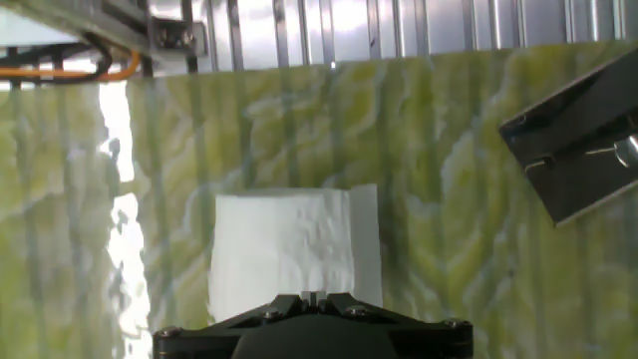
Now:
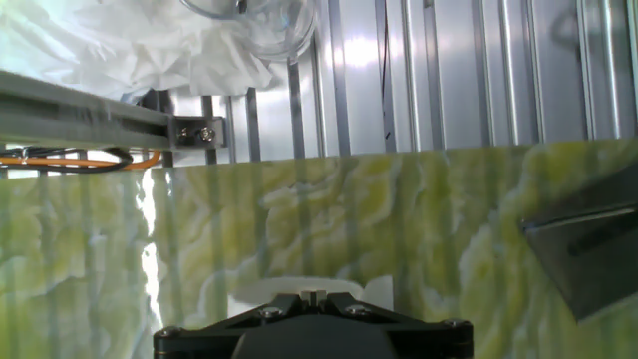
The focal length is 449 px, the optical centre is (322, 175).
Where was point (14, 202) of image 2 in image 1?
out of view
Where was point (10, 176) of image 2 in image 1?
out of view
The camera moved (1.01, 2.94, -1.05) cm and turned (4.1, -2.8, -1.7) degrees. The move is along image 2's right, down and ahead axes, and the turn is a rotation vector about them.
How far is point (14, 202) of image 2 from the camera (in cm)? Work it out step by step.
In image 1: out of view, so can't triangulate
Depth ≈ 41.8 cm
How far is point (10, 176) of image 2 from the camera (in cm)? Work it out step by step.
In image 1: out of view, so can't triangulate
Depth ≈ 41.9 cm
